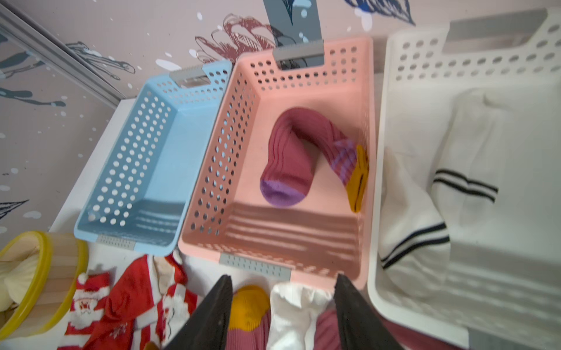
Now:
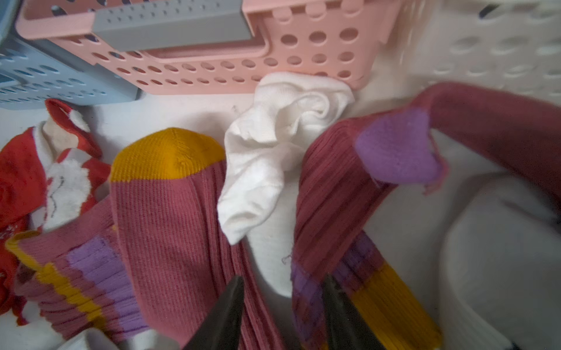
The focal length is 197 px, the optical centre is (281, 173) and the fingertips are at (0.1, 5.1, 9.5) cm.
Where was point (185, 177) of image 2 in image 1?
[250, 331]
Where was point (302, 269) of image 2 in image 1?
out of view
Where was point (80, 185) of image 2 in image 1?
[184, 317]
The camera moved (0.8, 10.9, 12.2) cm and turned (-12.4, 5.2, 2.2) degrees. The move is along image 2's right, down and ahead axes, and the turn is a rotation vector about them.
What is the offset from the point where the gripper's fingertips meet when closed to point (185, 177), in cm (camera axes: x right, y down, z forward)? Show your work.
Same point in image 1: (250, 331)
Lens distortion: small, but non-square pixels can throw off triangulation
Estimated depth ~ 11.6 cm
Right of the camera = (x - centre x) * depth / focal length = (185 - 281) * 11.6 / 197 = -5.7 cm
Down from the camera = (y - centre y) * depth / focal length = (177 - 173) * 11.6 / 197 = 0.2 cm
Offset = (right, down, depth) - fingertips = (-5.7, 0.2, 11.6) - (0.1, 5.1, 9.5) = (-5.8, -4.9, 2.1) cm
If I closed now, would that point be between the fingertips? no
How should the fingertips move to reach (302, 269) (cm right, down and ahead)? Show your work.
Same point in image 1: out of view, so can't triangulate
Estimated depth ~ 10.2 cm
Right of the camera ~ 1.1 cm
Down from the camera ~ 4.7 cm
Offset = (right, down, depth) - fingertips = (1.1, 4.7, 10.2) - (0.1, 5.1, 9.5) = (1.0, -0.4, 0.7) cm
If I closed now, would that point be between the fingertips? maybe
